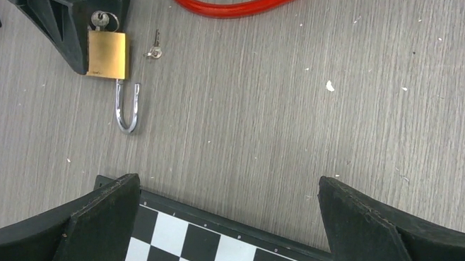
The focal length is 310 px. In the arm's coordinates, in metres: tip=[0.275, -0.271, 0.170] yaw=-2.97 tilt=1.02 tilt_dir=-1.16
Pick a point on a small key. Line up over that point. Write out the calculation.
Small key: at (155, 51)
Spot straight below the gripper: (287, 178)
Gap right in the image ≈ -0.146 m
Gap up in the image ≈ 0.145 m
Image right, in the arm's axes = (cos(yaw), sin(yaw)) = (cos(-2.97), sin(-2.97)) = (-0.985, -0.171)
Image up, in the arm's axes = (-sin(yaw), cos(yaw)) = (0.171, -0.985)
Move = gap right * image right + gap up * image up = -0.146 * (-0.985, -0.171) + 0.145 * (0.171, -0.985) = (0.169, -0.118) m
New position = tip + move = (0.275, -0.271) + (0.169, -0.118) = (0.444, -0.389) m
Distance to move = sqrt(0.169^2 + (-0.118)^2) = 0.206 m
Lined up to begin with (within 0.02 m)? 0.206 >= 0.02, so no
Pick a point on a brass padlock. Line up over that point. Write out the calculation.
Brass padlock: at (107, 42)
Spot straight below the gripper: (287, 178)
Gap right in the image ≈ -0.192 m
Gap up in the image ≈ 0.152 m
Image right, in the arm's axes = (cos(yaw), sin(yaw)) = (cos(-2.97), sin(-2.97)) = (-0.985, -0.171)
Image up, in the arm's axes = (-sin(yaw), cos(yaw)) = (0.171, -0.985)
Move = gap right * image right + gap up * image up = -0.192 * (-0.985, -0.171) + 0.152 * (0.171, -0.985) = (0.215, -0.117) m
New position = tip + move = (0.275, -0.271) + (0.215, -0.117) = (0.490, -0.388) m
Distance to move = sqrt(0.215^2 + (-0.117)^2) = 0.245 m
Lined up to begin with (within 0.02 m)? 0.245 >= 0.02, so no
